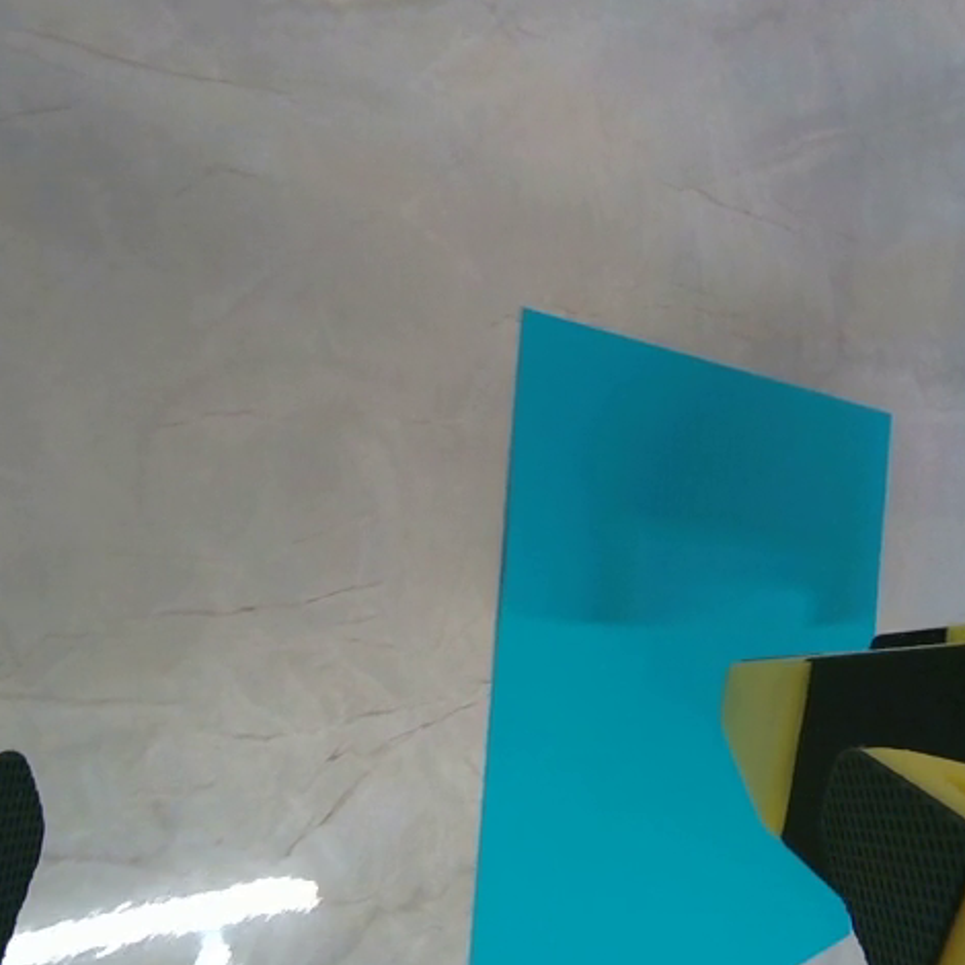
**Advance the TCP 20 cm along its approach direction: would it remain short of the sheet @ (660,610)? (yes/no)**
no

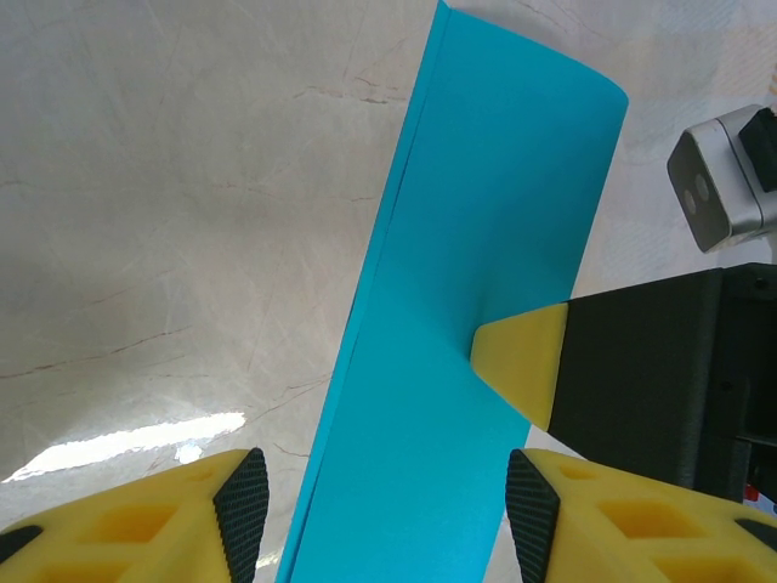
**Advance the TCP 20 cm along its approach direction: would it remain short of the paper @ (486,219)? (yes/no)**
no

